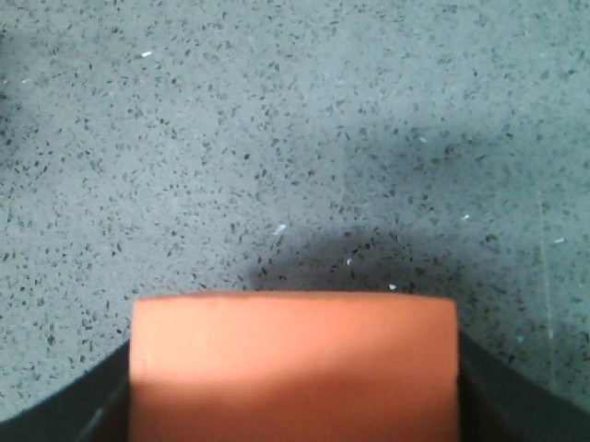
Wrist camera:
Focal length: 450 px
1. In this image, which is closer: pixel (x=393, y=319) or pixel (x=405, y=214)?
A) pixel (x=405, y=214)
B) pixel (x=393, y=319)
B) pixel (x=393, y=319)
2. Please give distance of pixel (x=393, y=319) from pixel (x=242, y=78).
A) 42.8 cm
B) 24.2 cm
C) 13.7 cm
C) 13.7 cm
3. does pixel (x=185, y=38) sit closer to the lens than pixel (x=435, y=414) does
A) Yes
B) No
B) No
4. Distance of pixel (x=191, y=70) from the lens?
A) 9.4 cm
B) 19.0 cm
B) 19.0 cm
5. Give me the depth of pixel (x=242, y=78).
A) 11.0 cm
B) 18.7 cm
B) 18.7 cm
